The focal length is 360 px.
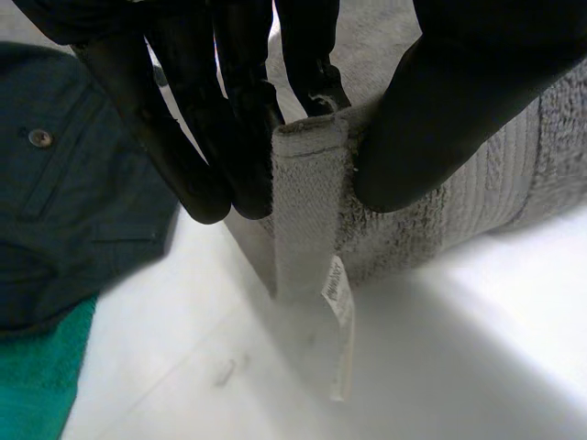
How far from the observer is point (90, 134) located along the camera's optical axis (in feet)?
0.961

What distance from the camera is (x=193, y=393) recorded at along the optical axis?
0.674 ft

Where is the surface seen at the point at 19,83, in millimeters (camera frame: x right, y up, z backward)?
(-212, 107, -275)

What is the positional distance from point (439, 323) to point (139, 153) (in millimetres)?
278

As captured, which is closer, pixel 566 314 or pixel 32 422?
pixel 566 314

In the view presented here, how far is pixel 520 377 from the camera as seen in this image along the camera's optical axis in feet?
0.451

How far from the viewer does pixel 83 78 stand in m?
0.298

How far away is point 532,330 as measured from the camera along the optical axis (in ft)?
0.467

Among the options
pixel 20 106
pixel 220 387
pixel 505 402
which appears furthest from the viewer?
pixel 20 106

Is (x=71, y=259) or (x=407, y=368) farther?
(x=71, y=259)

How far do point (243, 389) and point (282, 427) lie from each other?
0.031 metres

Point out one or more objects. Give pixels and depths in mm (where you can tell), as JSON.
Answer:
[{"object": "green cloth", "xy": [37, 386], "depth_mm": 253}, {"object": "small label", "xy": [338, 293]}]

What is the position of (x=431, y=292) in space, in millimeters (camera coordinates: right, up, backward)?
(62, -32, -163)

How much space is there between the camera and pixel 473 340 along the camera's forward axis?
149mm

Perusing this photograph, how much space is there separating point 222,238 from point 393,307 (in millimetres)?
134

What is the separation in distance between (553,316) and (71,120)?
0.340m

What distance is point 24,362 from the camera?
0.266m

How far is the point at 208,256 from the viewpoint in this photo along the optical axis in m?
0.252
